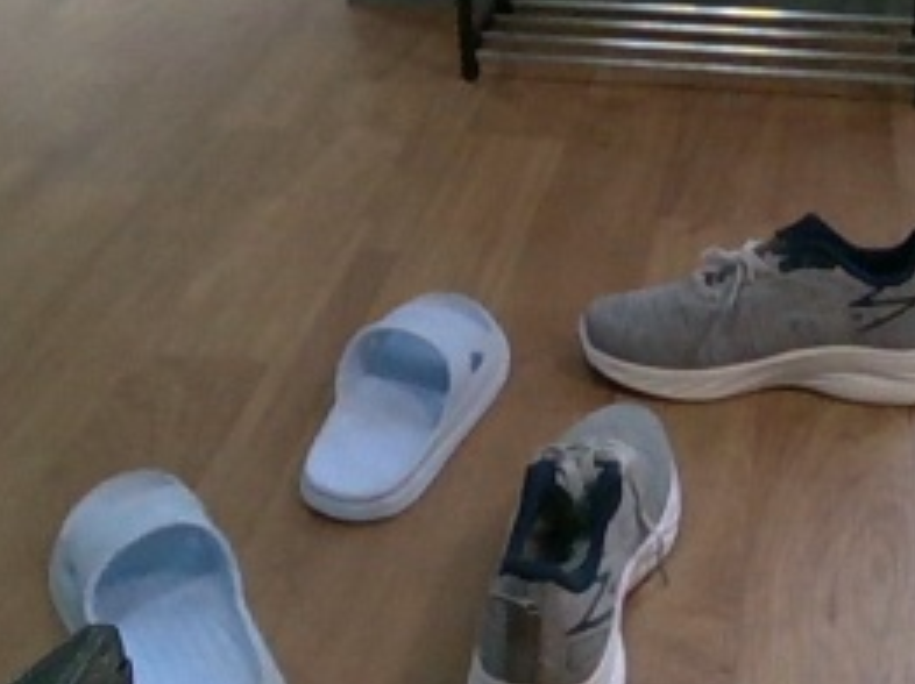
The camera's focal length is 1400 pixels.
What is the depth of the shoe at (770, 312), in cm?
98.9
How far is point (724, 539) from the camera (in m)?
0.885
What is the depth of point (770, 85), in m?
1.518
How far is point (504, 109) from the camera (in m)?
1.451
